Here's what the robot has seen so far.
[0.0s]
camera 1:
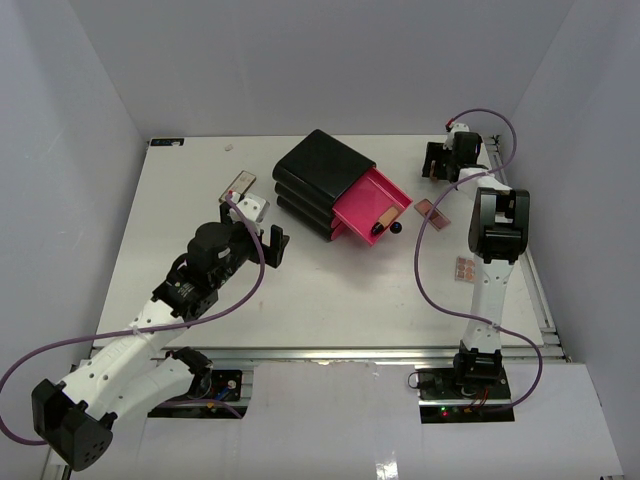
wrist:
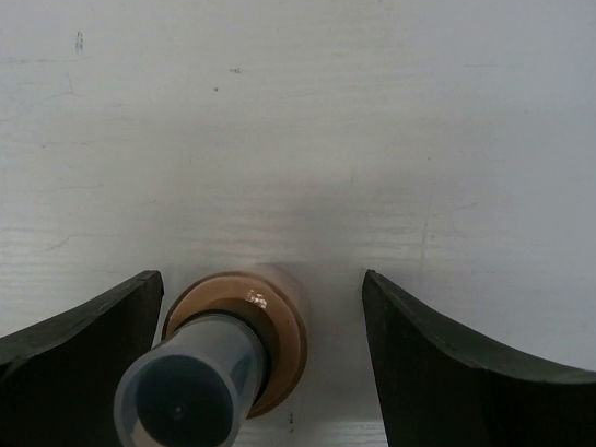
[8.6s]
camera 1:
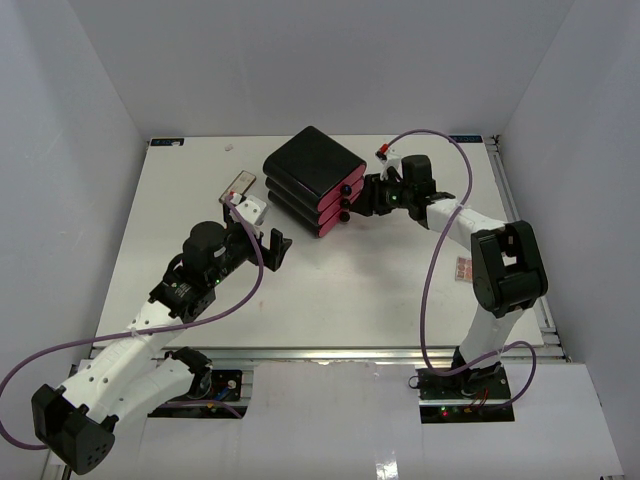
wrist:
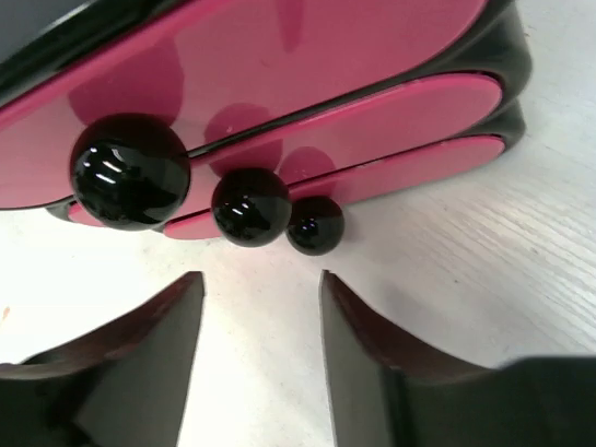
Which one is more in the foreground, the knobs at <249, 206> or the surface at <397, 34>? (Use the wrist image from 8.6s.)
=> I'd say the surface at <397, 34>.
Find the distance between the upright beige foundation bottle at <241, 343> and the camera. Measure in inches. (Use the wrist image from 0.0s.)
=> About 3.2 in.
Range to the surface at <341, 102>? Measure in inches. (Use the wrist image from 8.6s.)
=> The depth is 4.7 in.
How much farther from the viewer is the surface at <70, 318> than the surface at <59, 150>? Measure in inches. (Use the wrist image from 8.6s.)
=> Roughly 8.6 in.
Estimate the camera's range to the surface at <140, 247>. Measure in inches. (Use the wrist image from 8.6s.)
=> Somewhere near 12.2 in.
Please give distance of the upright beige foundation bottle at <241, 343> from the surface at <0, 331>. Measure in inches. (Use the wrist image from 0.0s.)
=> Estimated: 5.0 in.
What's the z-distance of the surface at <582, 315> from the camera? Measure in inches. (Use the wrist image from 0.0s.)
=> Roughly 5.8 in.
